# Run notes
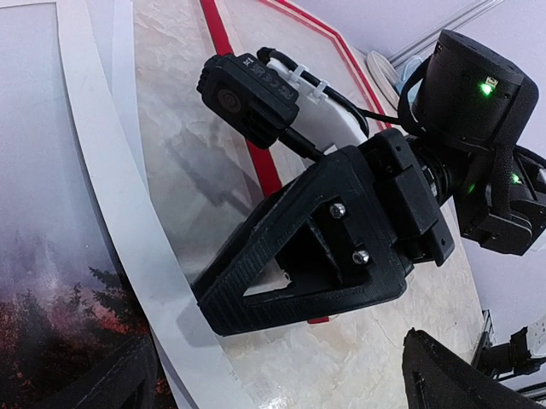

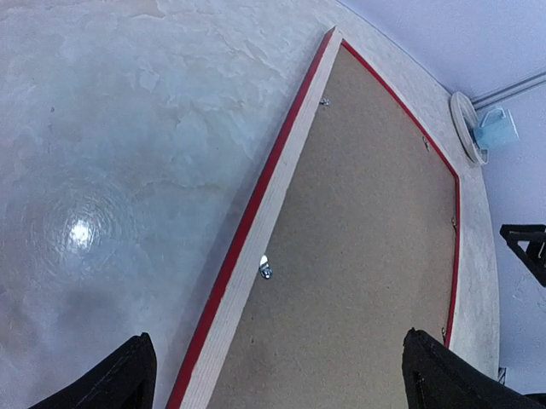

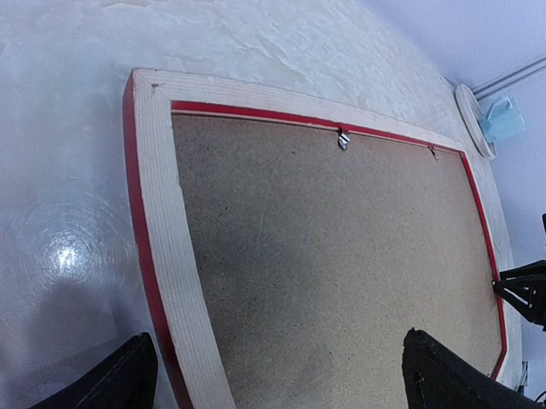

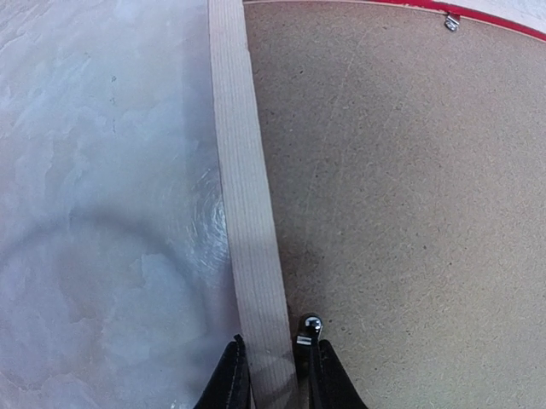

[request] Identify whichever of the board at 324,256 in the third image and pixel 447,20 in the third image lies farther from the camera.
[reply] Pixel 447,20 in the third image.
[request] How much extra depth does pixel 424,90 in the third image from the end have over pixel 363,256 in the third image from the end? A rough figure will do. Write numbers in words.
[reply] Ten inches.
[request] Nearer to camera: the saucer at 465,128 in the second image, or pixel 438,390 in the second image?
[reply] Pixel 438,390 in the second image.
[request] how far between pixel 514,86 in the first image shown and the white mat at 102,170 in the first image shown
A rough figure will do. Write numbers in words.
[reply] Nine inches.
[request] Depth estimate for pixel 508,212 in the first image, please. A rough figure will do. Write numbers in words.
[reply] Six inches.
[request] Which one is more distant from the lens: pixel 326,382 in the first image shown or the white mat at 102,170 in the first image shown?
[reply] Pixel 326,382 in the first image shown.
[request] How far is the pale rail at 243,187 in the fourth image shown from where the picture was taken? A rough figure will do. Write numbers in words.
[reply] Four inches.
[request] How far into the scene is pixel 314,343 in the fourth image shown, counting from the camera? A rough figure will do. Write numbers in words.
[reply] Four inches.
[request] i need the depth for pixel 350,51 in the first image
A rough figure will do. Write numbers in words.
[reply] Twenty-one inches.
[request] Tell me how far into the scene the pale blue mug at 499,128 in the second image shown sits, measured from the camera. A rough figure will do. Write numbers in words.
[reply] Twenty-two inches.
